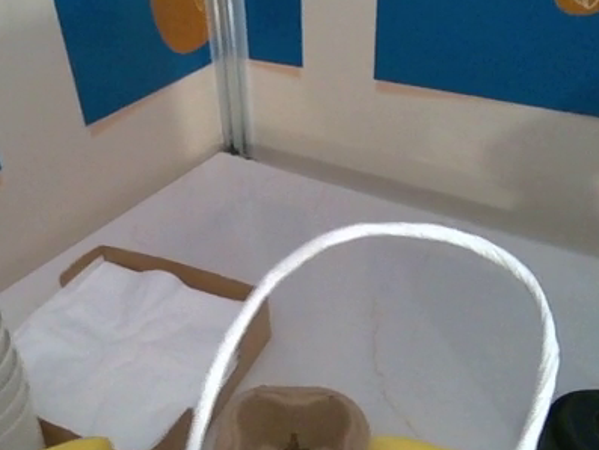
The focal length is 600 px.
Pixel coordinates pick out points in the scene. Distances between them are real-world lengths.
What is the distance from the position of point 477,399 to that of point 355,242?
9.86 inches

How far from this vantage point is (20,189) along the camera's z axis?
0.670 meters

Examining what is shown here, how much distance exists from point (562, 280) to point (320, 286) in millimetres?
250

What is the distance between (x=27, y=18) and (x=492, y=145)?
564mm

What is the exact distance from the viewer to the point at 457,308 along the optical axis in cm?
61.7

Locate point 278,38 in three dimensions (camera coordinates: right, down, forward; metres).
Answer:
(-0.032, -0.267, 0.864)

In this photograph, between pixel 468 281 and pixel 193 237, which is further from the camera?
pixel 193 237

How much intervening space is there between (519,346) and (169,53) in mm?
579

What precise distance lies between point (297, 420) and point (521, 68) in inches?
19.15

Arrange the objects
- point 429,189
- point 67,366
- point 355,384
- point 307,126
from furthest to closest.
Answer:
1. point 307,126
2. point 429,189
3. point 355,384
4. point 67,366

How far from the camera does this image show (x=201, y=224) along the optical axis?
0.765 metres

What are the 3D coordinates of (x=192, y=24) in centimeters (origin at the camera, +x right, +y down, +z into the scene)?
(-15.4, -28.6, 84.5)

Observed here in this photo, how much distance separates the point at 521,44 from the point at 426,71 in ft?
0.380

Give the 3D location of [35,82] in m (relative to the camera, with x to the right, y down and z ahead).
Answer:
(-0.301, -0.163, 0.651)

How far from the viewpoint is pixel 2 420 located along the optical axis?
0.359 m

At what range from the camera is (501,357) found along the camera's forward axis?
1.839 ft

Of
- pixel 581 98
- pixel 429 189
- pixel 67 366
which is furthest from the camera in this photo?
pixel 429 189

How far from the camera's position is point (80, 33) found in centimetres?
68.6

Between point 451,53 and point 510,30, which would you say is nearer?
point 510,30

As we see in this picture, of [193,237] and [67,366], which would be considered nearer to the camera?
[67,366]

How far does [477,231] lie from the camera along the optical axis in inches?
29.19

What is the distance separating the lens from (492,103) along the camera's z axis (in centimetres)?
73.9

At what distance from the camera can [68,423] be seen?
17.55 inches
